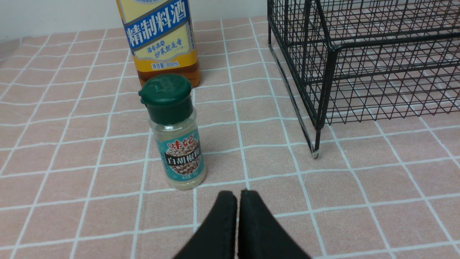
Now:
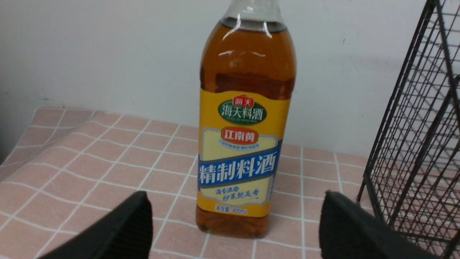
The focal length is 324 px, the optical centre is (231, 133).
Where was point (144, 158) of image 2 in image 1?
[83, 60]
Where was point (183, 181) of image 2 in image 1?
[123, 67]
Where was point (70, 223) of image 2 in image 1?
[37, 116]
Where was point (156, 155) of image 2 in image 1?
[93, 55]
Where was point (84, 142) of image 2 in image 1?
[22, 62]
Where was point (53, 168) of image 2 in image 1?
[3, 84]
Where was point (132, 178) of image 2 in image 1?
[78, 76]
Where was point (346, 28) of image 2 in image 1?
out of view
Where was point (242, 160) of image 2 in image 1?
[158, 13]
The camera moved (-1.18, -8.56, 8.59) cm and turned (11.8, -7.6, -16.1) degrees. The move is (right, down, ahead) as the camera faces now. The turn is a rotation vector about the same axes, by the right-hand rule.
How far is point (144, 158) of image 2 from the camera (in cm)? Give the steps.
In image 1: (83, 60)
Lens distortion: small
Corrected for the turn = (83, 60) rotated by (-11.8, 7.6, 16.1) degrees = (151, 100)
Shift in y = 100 − 158 = -58 px
Pixels from centre = 100 − 133 = -33 px
Depth = (focal length × move down − pixels from centre × move ahead) ÷ shift = (324 × (-8.56) − (-33) × 8.59) ÷ (-58) = (-2773.44 − (-283.47)) ÷ (-58) = -2489.97 ÷ (-58) = 42.9 cm
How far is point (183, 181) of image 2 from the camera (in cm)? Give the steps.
In image 1: (123, 67)
Lens distortion: small
Corrected for the turn = (123, 67) rotated by (-11.8, 7.6, 16.1) degrees = (183, 115)
Shift in y = 115 − 181 = -66 px
Pixels from centre = 115 − 133 = -18 px
Depth = (focal length × move down − pixels from centre × move ahead) ÷ shift = (324 × (-8.56) − (-18) × 8.59) ÷ (-66) = (-2773.44 − (-154.62)) ÷ (-66) = -2618.82 ÷ (-66) = 39.7 cm
